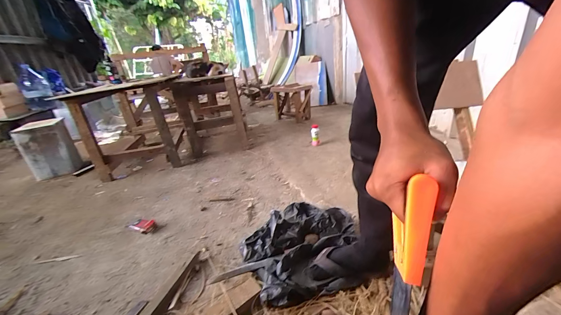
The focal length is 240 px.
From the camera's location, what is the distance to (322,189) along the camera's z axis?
3.735 feet

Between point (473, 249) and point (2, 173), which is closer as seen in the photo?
point (473, 249)

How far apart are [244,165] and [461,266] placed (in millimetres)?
1398

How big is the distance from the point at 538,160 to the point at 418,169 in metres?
0.11

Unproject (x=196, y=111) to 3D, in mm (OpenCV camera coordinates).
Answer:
(-711, -389, 2056)

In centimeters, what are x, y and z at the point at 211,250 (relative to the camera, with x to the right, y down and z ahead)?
(-24.5, 33.2, 86.4)

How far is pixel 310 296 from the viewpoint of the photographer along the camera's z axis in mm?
620

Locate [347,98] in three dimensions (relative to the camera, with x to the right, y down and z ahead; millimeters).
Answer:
(701, -625, 2542)

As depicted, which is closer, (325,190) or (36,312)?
(36,312)

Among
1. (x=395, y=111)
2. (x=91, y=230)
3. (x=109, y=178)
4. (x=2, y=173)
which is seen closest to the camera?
(x=395, y=111)

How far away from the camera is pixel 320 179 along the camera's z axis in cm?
123.0

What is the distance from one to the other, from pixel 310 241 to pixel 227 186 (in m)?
0.67

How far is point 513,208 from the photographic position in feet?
0.45

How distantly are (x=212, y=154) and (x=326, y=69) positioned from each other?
1.66 meters

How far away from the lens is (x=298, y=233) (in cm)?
82.1

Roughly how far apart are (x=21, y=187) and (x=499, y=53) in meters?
2.49

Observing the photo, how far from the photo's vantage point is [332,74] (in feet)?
8.64

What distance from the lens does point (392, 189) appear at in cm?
24.2

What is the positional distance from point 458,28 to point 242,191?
3.469 ft

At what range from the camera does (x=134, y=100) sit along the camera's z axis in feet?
7.88

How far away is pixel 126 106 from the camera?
86.63 inches

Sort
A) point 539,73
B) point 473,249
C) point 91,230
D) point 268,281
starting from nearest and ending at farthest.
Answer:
point 539,73
point 473,249
point 268,281
point 91,230
